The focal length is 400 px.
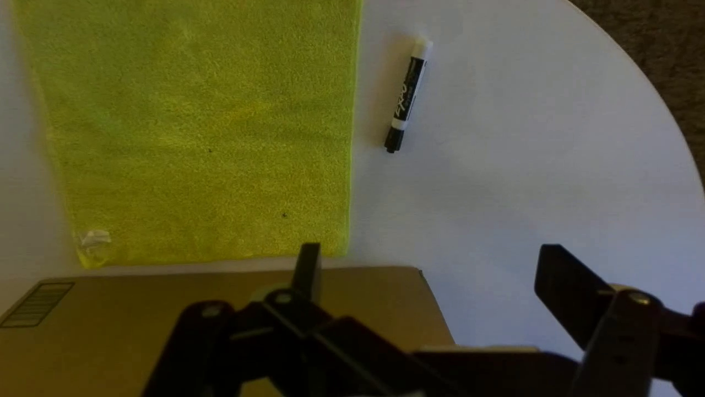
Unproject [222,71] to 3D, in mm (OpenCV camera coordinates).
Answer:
(-135, -131, 411)

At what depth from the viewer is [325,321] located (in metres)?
0.099

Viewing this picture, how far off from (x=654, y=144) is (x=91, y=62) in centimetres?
61.6

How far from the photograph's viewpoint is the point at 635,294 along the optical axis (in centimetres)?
11.6

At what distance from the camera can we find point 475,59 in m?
0.430

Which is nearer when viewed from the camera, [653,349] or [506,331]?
[653,349]

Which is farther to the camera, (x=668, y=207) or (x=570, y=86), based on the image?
(x=668, y=207)

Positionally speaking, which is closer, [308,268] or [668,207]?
[308,268]

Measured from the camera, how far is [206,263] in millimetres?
502

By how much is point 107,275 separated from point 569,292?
1.711 feet

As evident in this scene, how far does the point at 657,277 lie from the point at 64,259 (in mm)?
763

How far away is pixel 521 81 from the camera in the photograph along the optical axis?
17.45 inches

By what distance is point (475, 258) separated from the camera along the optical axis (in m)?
0.531

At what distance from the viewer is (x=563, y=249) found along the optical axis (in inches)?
5.88

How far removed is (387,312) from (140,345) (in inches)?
9.81

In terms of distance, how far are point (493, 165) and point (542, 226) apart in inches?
4.43

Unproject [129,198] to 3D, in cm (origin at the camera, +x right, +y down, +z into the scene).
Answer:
(-25.6, -0.3, 45.9)

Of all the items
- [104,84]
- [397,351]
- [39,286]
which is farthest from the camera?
[39,286]

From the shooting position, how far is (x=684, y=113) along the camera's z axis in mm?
1245

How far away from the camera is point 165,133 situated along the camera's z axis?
433 mm

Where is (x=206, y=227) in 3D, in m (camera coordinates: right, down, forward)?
(-0.176, 0.032, 0.482)

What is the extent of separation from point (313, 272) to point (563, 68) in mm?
422

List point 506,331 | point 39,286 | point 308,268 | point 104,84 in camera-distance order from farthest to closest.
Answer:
point 506,331
point 39,286
point 104,84
point 308,268
